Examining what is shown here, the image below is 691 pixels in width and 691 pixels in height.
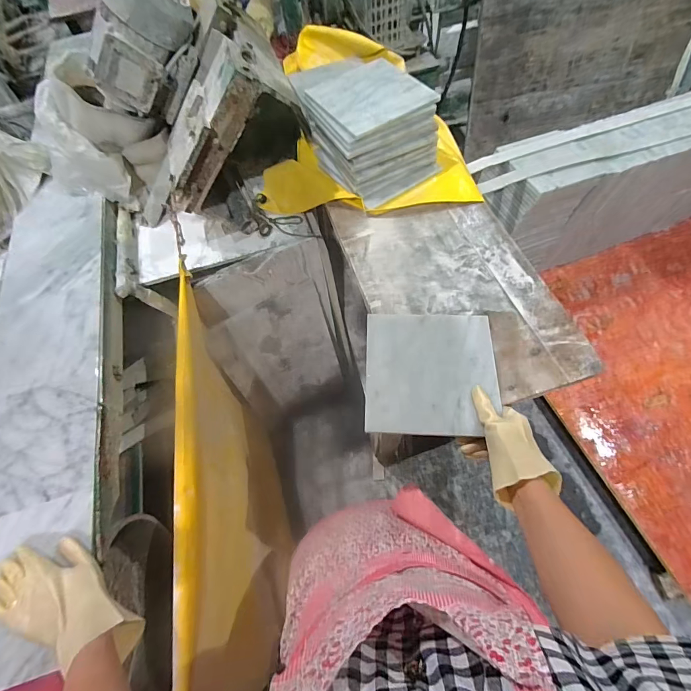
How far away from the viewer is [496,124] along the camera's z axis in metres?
1.503

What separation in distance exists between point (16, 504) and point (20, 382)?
0.211 m

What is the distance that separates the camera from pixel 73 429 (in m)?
0.587

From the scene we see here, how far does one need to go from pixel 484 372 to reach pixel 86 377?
662 mm

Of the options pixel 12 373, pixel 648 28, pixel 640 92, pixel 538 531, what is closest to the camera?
pixel 538 531

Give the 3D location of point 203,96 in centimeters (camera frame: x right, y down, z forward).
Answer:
(-26.5, -46.6, 67.5)

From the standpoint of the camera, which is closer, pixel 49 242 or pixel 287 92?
pixel 287 92

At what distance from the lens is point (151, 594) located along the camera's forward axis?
719 mm

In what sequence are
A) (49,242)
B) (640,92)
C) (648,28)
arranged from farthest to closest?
1. (640,92)
2. (648,28)
3. (49,242)

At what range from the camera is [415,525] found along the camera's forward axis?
61.8 centimetres

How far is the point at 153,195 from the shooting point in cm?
87.6

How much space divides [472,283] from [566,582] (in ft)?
1.487

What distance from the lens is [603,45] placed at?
4.302 feet

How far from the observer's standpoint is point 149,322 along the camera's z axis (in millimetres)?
988

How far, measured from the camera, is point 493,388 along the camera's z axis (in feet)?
1.860

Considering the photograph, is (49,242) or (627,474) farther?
(627,474)

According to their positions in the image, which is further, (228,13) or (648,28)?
(648,28)

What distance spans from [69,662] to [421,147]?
935mm

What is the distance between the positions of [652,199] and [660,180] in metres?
0.100

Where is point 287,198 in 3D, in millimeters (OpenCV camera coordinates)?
(-139, -355, 882)

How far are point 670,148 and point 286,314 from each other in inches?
43.44

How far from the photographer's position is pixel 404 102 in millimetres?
715

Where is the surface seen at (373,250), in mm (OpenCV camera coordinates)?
(55, -187, 720)
